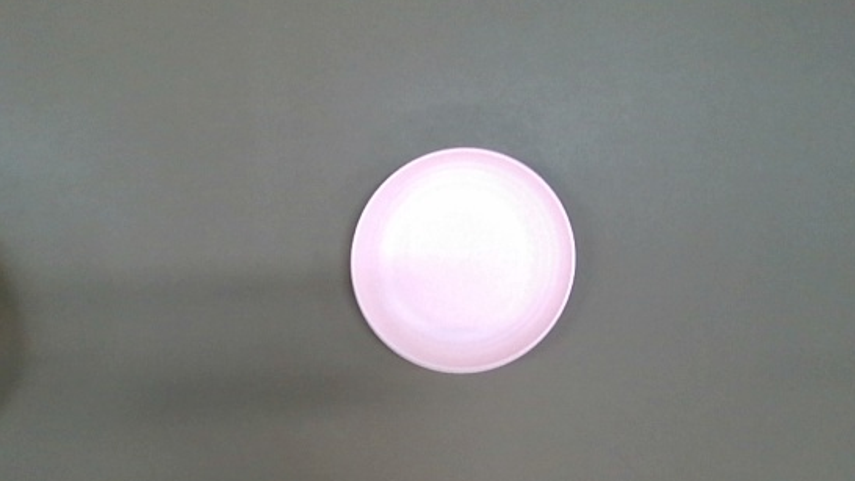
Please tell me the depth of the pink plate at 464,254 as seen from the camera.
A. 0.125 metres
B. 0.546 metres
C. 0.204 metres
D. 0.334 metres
B. 0.546 metres
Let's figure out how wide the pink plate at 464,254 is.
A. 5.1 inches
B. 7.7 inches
B. 7.7 inches
